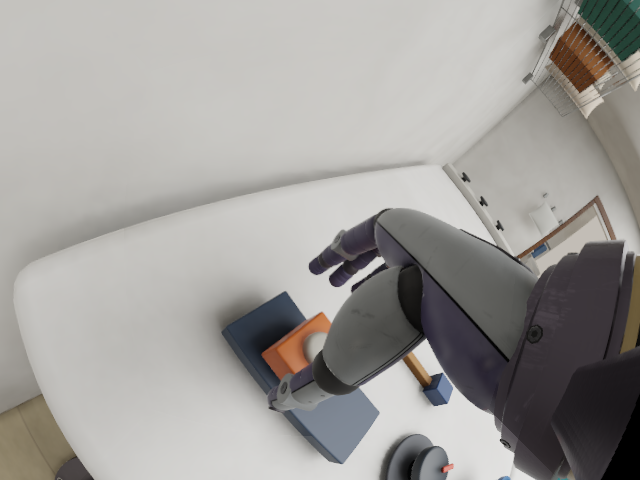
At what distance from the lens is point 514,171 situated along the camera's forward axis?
7.592ft

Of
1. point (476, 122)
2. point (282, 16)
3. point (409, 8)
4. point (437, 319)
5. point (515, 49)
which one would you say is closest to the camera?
point (437, 319)

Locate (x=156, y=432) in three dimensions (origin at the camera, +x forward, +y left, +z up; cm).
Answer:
(12.0, 12.4, -14.6)

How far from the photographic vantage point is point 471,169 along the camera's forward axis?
8.727 ft

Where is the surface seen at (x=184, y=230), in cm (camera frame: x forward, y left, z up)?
(23.3, 14.1, 1.0)

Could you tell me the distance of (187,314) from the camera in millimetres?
192

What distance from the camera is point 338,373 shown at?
0.09 metres

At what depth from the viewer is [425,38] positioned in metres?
0.30

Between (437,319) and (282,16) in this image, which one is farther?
(282,16)

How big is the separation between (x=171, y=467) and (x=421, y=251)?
0.23 m

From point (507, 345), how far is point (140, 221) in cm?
39.5

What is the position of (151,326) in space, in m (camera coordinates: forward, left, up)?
(0.167, 0.141, -0.072)

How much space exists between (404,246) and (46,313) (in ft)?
0.86

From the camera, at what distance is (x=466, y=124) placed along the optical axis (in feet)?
3.81

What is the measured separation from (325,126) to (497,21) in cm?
52.8

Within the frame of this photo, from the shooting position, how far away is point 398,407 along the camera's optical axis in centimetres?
25.7

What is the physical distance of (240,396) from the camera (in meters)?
0.18

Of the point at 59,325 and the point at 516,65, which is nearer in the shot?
the point at 59,325

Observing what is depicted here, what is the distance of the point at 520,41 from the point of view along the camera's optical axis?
0.47 metres

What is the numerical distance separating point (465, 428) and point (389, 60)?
2.083 feet

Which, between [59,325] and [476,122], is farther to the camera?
[476,122]

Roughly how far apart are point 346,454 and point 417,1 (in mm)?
531

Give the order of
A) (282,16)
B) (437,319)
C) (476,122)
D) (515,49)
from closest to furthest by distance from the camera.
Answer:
(437,319)
(282,16)
(515,49)
(476,122)
